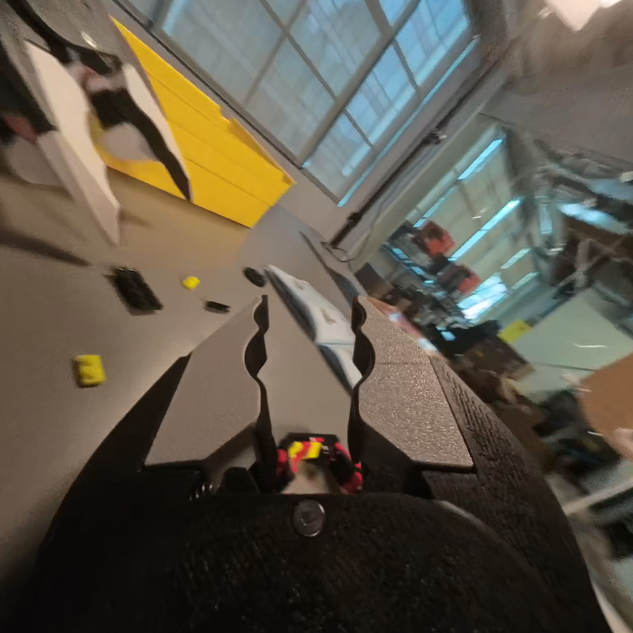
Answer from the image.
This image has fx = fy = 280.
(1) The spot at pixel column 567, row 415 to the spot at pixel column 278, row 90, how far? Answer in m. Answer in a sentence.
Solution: The straight-line distance between the spot at pixel column 567, row 415 and the spot at pixel column 278, row 90 is 6.593 m.
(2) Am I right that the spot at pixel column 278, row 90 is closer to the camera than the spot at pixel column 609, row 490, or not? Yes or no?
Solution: no
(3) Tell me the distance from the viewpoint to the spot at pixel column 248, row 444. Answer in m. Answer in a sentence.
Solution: In this image, the depth of the spot at pixel column 248, row 444 is roughly 0.068 m.
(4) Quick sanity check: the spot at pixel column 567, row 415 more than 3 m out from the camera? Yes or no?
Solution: yes
